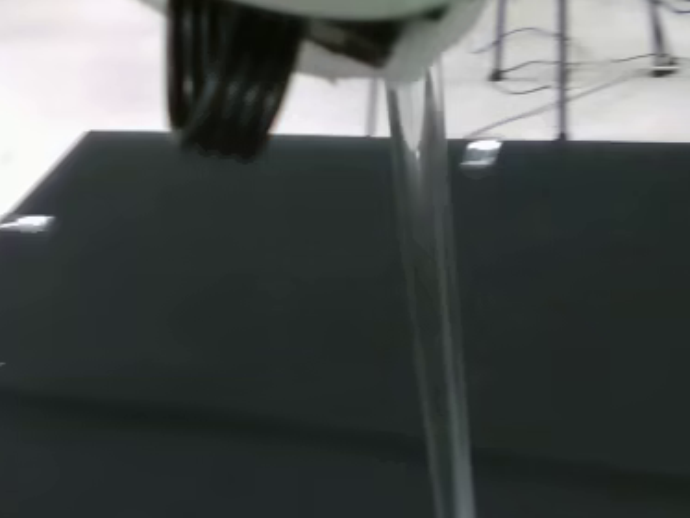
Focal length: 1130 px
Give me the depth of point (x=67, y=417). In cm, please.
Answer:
65.4 cm
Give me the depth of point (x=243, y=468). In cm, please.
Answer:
60.3 cm
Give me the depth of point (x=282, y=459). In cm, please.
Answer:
60.6 cm
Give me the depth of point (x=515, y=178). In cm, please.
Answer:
82.3 cm
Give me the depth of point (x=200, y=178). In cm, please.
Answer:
87.7 cm
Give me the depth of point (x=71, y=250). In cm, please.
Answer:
80.9 cm
